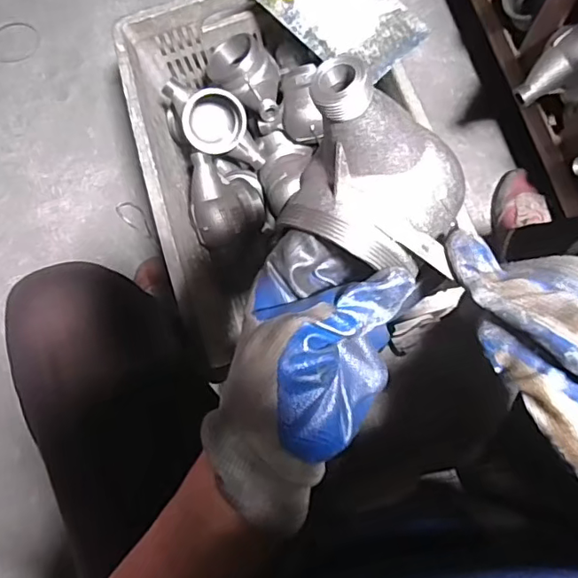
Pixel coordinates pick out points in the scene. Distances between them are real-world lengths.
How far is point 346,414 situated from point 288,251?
0.281 ft

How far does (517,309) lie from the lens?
22.8cm

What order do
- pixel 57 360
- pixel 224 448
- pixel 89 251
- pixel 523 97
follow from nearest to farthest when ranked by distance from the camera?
pixel 224 448
pixel 57 360
pixel 523 97
pixel 89 251

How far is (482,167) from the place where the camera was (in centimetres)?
86.6

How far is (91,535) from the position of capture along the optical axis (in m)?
0.383

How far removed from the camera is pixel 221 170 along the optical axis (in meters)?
0.766

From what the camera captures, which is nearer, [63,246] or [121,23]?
[121,23]

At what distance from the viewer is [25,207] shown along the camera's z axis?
90.3 centimetres

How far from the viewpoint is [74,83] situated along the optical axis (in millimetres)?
944

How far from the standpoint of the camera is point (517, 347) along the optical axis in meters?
0.247

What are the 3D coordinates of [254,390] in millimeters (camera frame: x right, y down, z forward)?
(-16, 46, 254)

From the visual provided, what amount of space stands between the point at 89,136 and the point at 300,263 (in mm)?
787

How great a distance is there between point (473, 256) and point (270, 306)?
0.100 meters

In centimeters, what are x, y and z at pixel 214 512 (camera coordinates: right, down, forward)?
(-3.6, 10.6, 27.1)

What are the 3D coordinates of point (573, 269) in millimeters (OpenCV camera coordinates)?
(125, -9, 240)

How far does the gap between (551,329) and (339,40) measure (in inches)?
20.34

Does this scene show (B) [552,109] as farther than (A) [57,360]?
Yes

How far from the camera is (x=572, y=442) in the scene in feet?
0.755

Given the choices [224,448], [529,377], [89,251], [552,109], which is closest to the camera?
[529,377]

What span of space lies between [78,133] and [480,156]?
0.688 metres

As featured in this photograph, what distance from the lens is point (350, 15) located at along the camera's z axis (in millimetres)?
629

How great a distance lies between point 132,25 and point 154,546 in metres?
0.615
